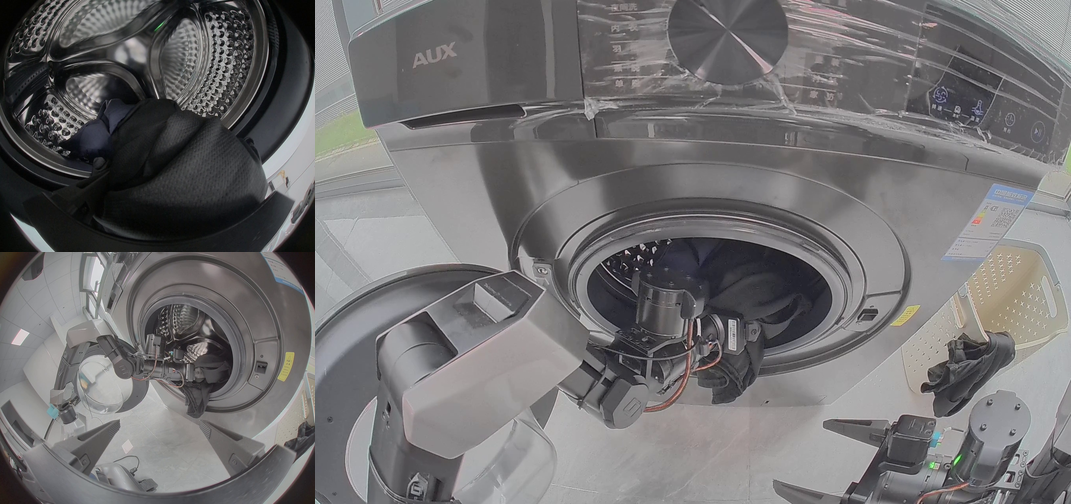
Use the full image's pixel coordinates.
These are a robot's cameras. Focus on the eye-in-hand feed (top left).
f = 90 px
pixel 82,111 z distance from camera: 219 mm
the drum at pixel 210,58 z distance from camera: 209 mm
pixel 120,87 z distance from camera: 211 mm
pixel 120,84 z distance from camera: 206 mm
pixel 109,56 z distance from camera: 148 mm
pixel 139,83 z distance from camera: 216 mm
